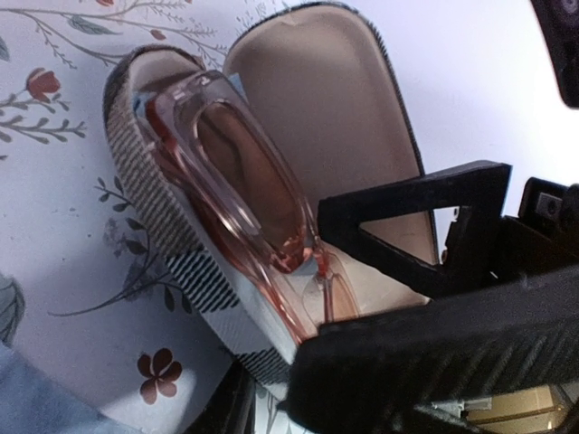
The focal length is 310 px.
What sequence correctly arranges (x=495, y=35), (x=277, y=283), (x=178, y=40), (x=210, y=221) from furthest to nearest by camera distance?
(x=495, y=35), (x=178, y=40), (x=277, y=283), (x=210, y=221)

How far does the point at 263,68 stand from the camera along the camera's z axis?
3.82 inches

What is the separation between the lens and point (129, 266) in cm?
8.1

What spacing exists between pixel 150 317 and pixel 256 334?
36 millimetres

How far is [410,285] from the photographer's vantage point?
11.6cm

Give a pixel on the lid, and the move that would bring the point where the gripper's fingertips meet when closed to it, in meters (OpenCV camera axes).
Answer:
(335, 118), offset (0.017, -0.085, 0.012)

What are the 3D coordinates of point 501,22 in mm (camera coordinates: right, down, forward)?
(395, -350, 396)

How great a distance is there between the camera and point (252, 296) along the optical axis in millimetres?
69

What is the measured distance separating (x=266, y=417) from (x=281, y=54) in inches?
5.41

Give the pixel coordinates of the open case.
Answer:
(146, 173)

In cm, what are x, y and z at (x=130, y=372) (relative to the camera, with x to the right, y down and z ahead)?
(-4.3, 4.4, 7.1)

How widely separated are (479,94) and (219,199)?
0.585 m

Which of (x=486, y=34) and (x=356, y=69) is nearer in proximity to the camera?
(x=356, y=69)

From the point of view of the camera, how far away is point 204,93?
0.076 m

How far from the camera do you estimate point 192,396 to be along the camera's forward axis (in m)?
0.084

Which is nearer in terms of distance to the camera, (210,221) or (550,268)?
(210,221)

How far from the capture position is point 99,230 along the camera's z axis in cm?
7.6

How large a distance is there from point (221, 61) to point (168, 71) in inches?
3.67

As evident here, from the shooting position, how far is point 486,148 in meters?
0.496
